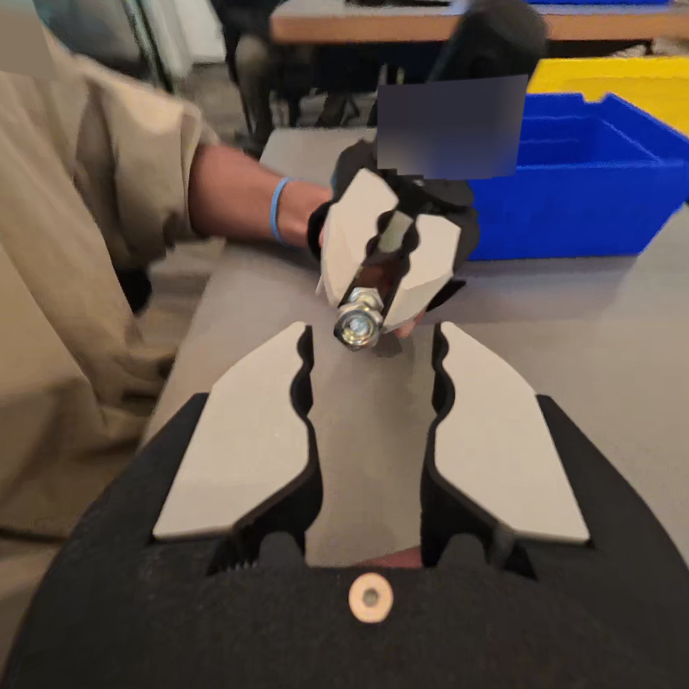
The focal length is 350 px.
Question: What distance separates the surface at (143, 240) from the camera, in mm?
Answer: 417 mm

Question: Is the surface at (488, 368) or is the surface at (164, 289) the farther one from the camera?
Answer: The surface at (164, 289)

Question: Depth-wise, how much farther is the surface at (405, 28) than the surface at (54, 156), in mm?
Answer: 272 mm

